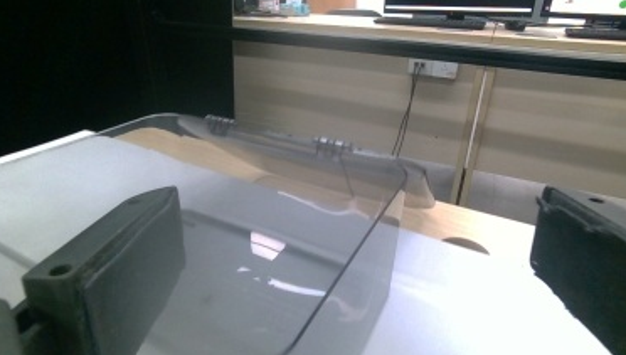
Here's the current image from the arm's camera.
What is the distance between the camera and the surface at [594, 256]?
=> 0.068 metres
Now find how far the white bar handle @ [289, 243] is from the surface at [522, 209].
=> no white bar handle in this image
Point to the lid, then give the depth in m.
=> [322, 162], 0.271 metres
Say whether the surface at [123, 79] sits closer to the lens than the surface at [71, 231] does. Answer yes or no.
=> no
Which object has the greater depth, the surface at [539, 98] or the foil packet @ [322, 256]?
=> no foil packet in this image
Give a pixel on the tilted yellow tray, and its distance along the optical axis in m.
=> not in this picture
